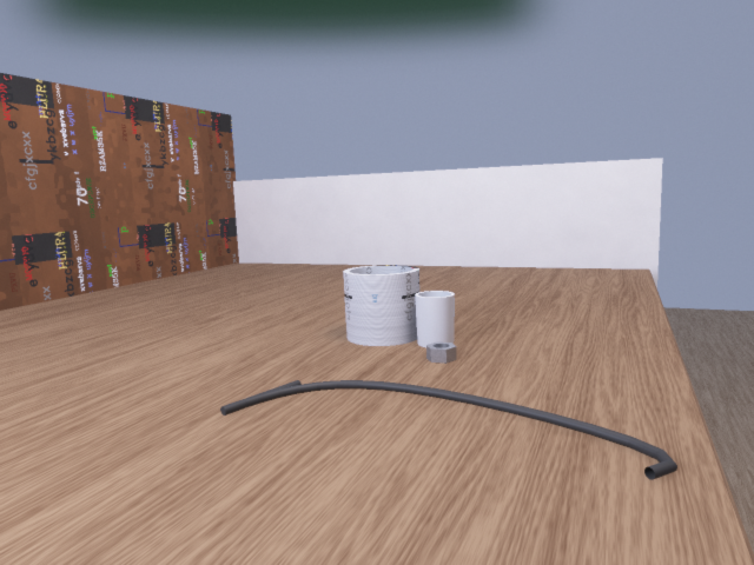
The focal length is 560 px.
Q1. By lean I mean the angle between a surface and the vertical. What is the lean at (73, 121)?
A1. 0°.

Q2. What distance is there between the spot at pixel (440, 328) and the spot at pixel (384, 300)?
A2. 4.9 centimeters.

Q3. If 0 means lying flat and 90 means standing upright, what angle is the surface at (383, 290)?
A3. 90°.

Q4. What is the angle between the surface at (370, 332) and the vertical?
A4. 1°.

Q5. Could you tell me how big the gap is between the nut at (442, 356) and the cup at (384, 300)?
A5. 4.2 centimeters.

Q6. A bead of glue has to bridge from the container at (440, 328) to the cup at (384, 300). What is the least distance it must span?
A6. 0.3 centimeters.

